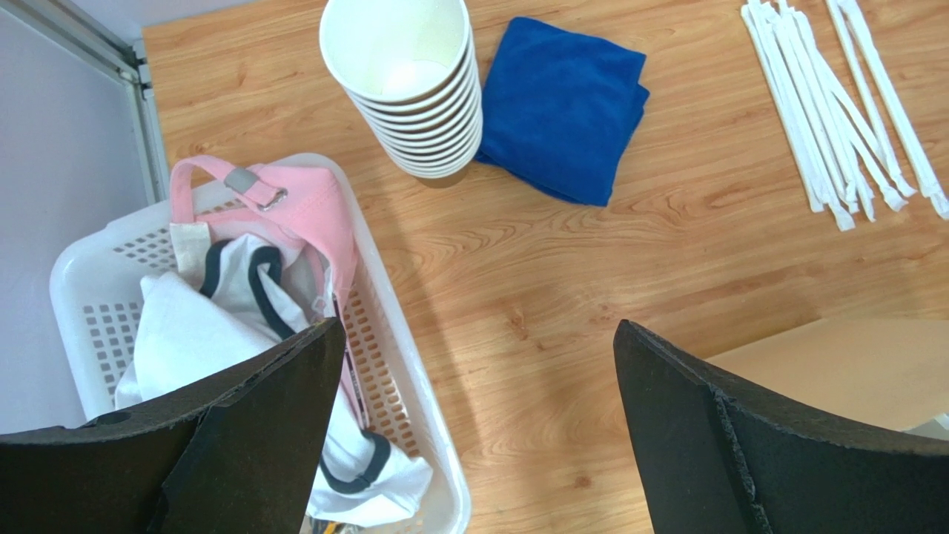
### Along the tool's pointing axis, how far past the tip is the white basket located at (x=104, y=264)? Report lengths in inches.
7.5 in

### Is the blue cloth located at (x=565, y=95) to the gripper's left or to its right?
Right

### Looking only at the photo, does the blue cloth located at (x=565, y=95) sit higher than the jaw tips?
Yes

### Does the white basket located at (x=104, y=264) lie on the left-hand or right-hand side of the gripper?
Left

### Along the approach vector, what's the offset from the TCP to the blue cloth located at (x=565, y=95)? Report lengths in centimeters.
37.4 cm

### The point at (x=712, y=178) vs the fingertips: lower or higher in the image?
Higher

